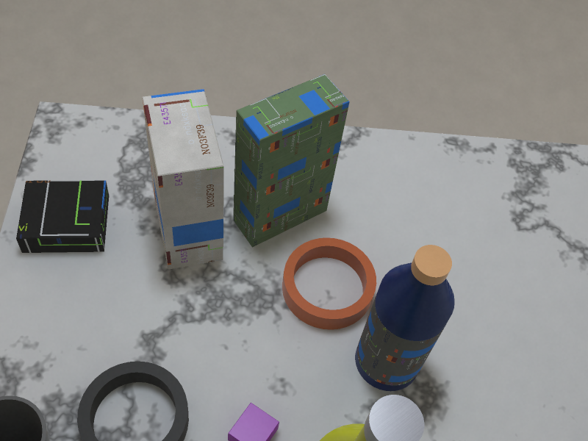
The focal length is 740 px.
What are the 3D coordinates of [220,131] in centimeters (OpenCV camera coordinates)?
(-8.8, -10.7, 89.4)

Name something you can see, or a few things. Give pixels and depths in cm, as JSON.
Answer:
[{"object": "box", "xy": [287, 157], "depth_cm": 70.5}, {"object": "block", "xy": [253, 425], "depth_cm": 67.4}]

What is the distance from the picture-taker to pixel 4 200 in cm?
154.6

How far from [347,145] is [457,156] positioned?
13.6cm

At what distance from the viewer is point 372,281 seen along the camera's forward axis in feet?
2.513

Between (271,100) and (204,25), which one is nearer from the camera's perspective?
(271,100)

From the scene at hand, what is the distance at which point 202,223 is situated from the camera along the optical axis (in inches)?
28.52

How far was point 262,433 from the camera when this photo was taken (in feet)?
2.201

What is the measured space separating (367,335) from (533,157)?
373 millimetres

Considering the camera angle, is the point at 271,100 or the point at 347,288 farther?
the point at 347,288

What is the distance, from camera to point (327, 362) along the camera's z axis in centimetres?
73.7

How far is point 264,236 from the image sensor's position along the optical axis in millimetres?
801

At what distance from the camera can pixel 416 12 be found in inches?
78.52

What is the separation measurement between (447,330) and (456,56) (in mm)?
1287

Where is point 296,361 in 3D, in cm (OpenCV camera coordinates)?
(0.3, 14.0, 73.5)

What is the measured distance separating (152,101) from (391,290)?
0.285 meters

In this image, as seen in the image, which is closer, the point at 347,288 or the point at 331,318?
the point at 331,318

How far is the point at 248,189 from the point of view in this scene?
2.419 feet
